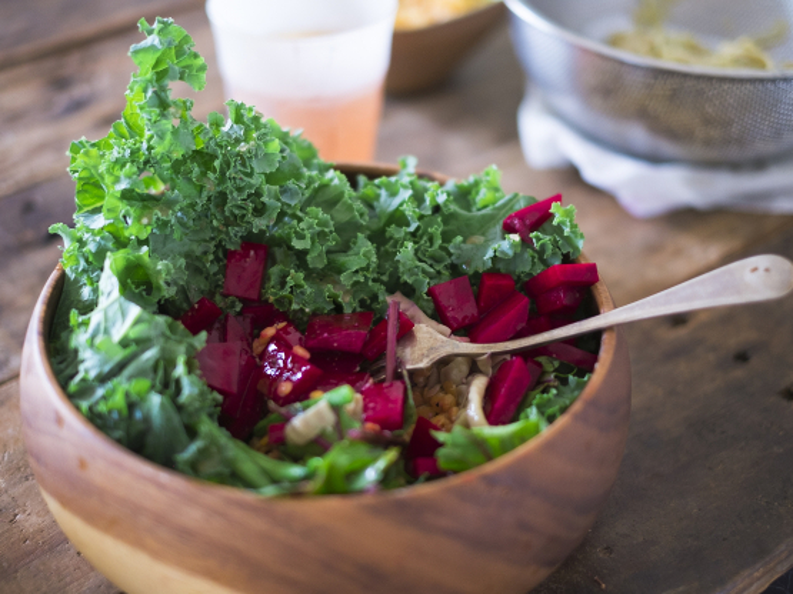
Looking at the spot at pixel column 69, row 447 and the green leafy greens seen at column 313, row 267, the one further back is the green leafy greens seen at column 313, row 267.
For the spot at pixel column 522, row 491 versus the spot at pixel column 352, row 286, the deeper object is the spot at pixel column 352, row 286.
Looking through the camera, the spot at pixel column 335, row 230 is about 542 millimeters away.
The 3D distance between the green leafy greens seen at column 313, row 267 and the spot at pixel column 352, row 286 comes to 21 millimeters.
